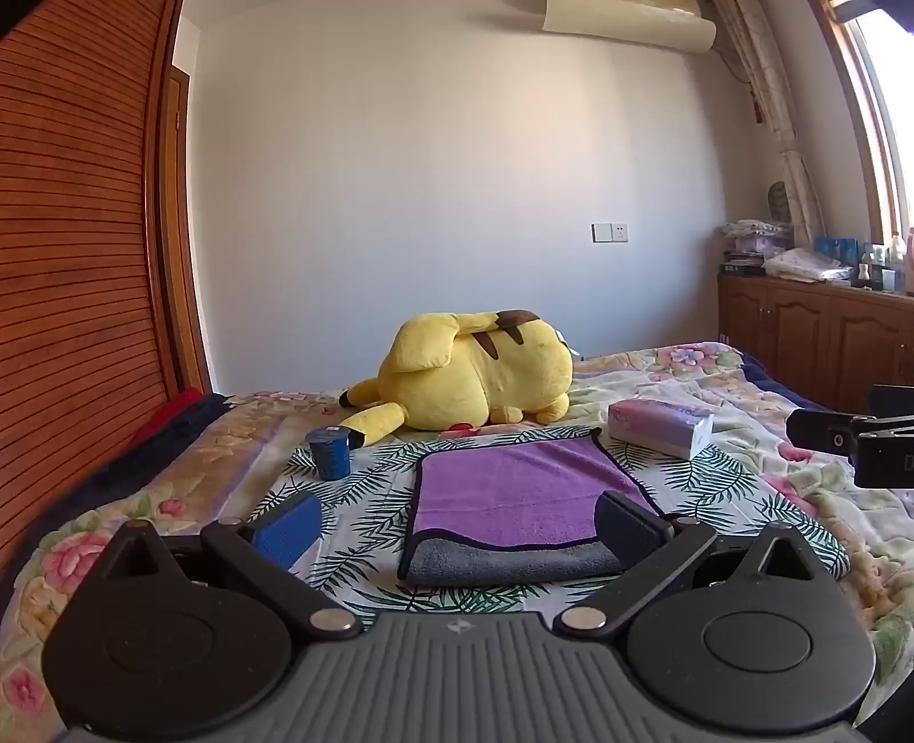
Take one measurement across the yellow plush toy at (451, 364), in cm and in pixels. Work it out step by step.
Real size ≈ 21.4 cm
Opposite edges: (446, 314), (459, 423)
Size in pixels = √((459 − 446)² + (423 − 314)²) = 110 px
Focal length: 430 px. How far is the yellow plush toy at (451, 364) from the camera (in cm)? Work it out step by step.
Distance = focal length × real size / size in pixels = 430 × 21.4 / 110 = 83.7 cm
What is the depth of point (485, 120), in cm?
158.2
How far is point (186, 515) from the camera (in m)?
0.50
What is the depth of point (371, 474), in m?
0.62
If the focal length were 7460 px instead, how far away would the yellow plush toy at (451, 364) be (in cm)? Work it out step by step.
Distance = focal length × real size / size in pixels = 7460 × 21.4 / 110 = 1451.3 cm
